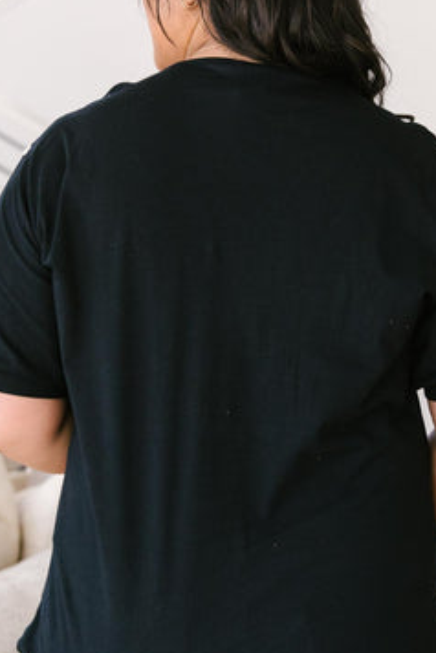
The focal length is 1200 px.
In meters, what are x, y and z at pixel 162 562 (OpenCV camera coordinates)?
(-0.04, 0.17, 0.84)

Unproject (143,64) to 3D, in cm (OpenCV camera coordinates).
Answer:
(-36, -128, 587)

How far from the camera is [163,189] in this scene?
2.71ft

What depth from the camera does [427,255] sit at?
85cm

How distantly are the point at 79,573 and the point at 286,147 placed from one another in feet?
1.13

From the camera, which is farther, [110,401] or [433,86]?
[433,86]

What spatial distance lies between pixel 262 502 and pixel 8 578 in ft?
3.08

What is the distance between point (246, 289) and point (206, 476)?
13 centimetres

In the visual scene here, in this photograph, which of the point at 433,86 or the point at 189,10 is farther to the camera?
the point at 433,86

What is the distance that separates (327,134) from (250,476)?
247mm

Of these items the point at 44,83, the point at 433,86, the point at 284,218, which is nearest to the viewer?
the point at 284,218

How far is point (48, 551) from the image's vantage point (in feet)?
6.20

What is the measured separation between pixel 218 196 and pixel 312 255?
0.08m

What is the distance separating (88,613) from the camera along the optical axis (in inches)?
34.2

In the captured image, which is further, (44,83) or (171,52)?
(44,83)

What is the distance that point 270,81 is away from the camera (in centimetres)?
86

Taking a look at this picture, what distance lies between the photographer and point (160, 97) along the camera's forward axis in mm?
849

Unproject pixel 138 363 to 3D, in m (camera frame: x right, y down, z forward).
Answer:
(-0.06, 0.03, 0.84)

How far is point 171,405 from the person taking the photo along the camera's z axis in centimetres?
84

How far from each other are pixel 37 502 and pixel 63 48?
4436 millimetres

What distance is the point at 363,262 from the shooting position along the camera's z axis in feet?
2.73

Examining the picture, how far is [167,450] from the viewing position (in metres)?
0.84

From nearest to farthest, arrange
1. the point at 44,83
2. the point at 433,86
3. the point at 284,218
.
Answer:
the point at 284,218 < the point at 433,86 < the point at 44,83
